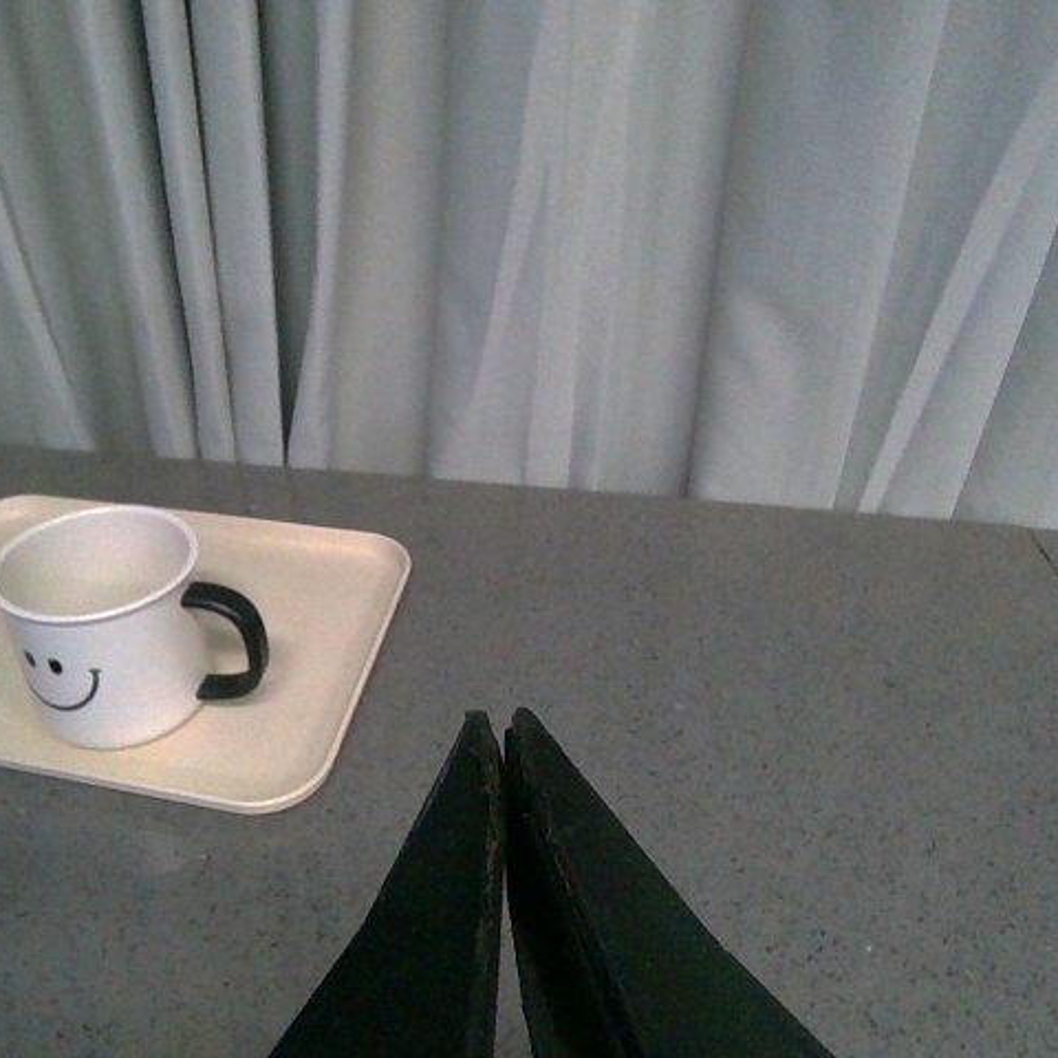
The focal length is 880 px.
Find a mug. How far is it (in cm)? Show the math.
Pixel: (93, 589)
Edge pixels: (86, 509), (175, 727)
Size in the image = √((175 - 86)² + (727 - 509)²) = 235 px
True size ≈ 12.1 cm
Distance from the camera = focal length · true size / size in the image = 880 · 12.1 / 235 = 45.3 cm
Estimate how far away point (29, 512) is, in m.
0.63
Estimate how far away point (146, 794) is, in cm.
40.4
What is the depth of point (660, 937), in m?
0.07
